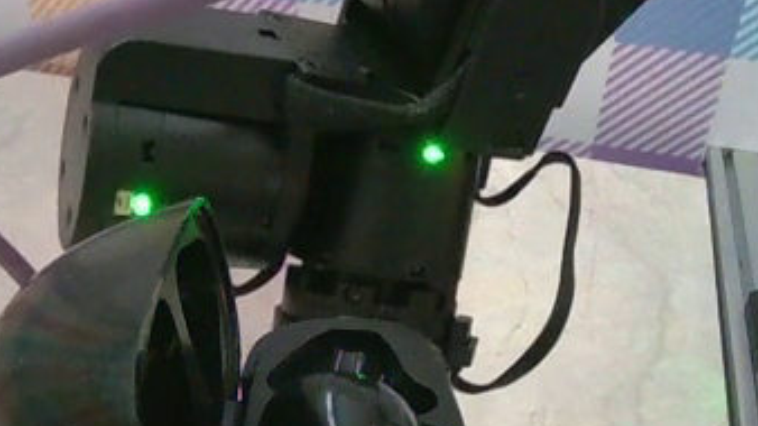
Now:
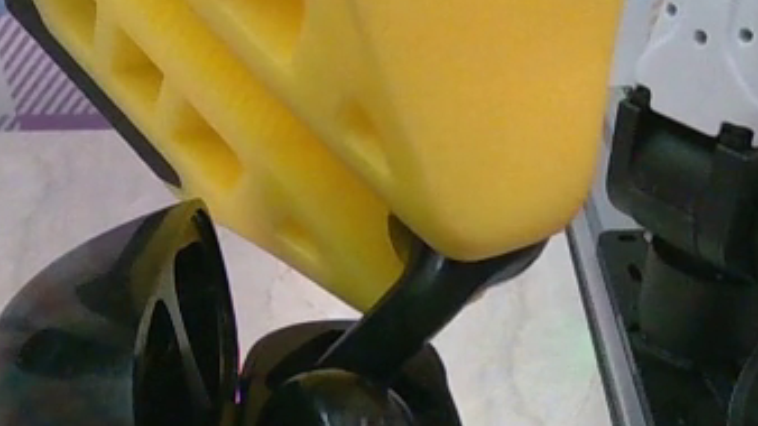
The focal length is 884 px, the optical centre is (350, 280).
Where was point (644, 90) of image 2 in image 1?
out of view
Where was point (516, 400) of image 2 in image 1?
out of view
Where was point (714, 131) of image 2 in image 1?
out of view
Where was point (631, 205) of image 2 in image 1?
out of view
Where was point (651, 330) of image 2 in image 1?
out of view
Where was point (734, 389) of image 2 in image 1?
out of view
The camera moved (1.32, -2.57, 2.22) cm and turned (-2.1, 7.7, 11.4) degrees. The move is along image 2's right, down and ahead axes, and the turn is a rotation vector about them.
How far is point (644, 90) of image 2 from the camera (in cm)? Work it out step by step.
Match in image 1: out of view, so can't triangulate
Depth by eye ≈ 37.8 cm
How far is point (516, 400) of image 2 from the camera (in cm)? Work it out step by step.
Match in image 1: out of view, so can't triangulate
Depth by eye ≈ 44.4 cm
